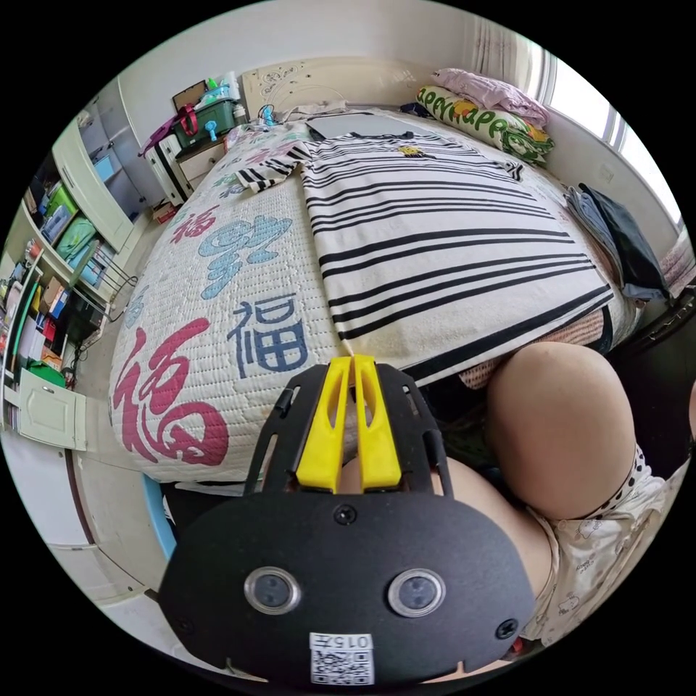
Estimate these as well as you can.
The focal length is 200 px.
(1) What depth would a depth sensor at the camera report for the point at (346, 203) in centimeters? Just the number.
Solution: 33.3
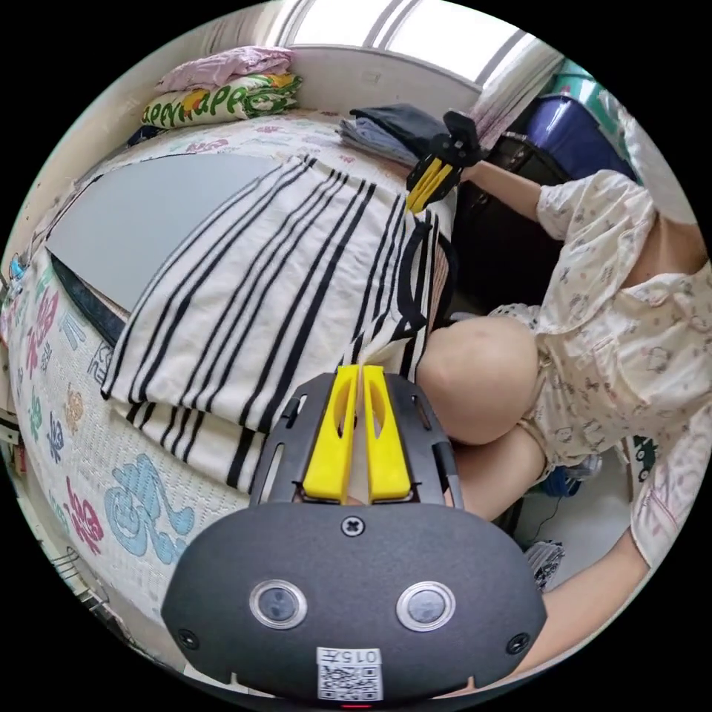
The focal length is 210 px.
(2) What depth would a depth sensor at the camera report for the point at (262, 519) in centimeters? Just the number.
Solution: 4.6
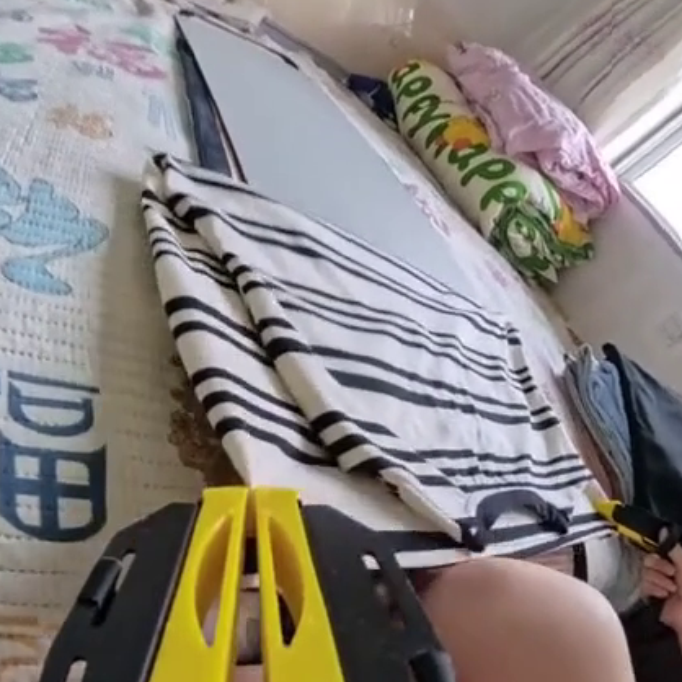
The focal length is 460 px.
(3) What depth would a depth sensor at the camera report for the point at (185, 382) in centimeters? Just the number.
Solution: 32.3
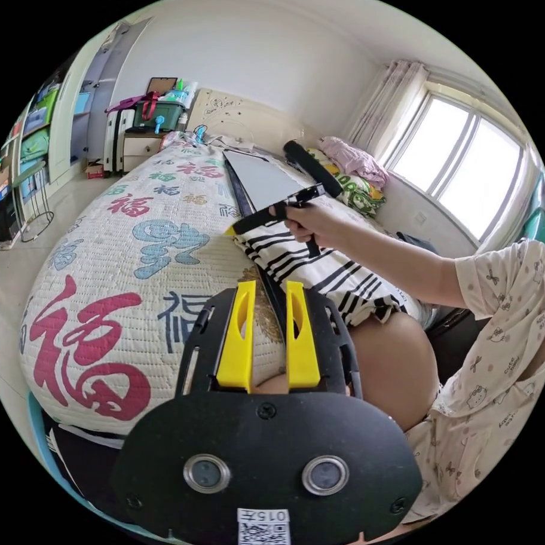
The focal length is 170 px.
(4) What depth would a depth sensor at the camera report for the point at (204, 283) in centimeters? Just the number.
Solution: 31.7
